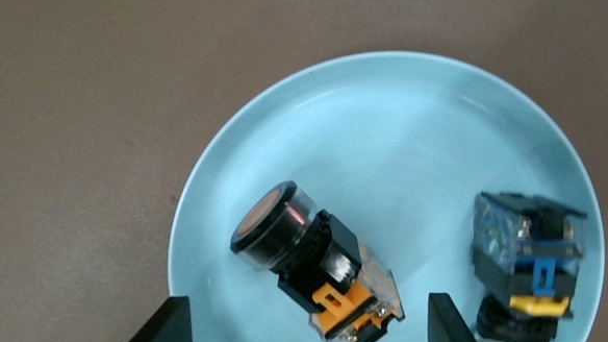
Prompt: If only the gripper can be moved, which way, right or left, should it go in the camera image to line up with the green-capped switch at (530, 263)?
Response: Right

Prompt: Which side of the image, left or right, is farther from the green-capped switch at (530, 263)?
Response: Left

